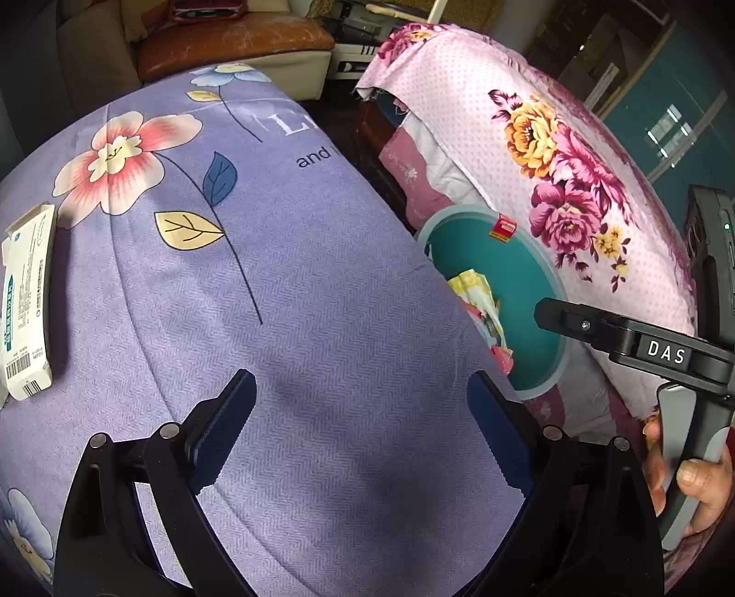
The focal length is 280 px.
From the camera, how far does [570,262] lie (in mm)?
352

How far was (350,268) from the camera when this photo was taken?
17.4 centimetres

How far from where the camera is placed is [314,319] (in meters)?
0.154

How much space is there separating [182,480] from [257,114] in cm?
27.9

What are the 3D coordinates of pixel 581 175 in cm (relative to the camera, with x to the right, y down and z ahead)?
(32.7, -18.2, 29.0)

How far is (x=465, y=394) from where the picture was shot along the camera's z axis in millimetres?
159

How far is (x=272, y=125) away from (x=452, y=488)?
30.8 centimetres

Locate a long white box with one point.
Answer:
[25, 303]

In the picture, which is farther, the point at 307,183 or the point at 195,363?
the point at 307,183

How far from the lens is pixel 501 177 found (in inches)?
15.77

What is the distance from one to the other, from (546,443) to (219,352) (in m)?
0.147

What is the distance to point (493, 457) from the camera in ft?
0.480

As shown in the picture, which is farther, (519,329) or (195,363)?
(519,329)

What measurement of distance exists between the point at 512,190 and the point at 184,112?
472mm

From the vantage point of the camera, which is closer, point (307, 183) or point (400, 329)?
point (400, 329)

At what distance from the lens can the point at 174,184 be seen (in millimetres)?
164

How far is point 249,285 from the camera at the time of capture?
15.1 cm

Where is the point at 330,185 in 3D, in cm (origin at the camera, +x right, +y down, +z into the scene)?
(-2.1, -8.4, 19.6)
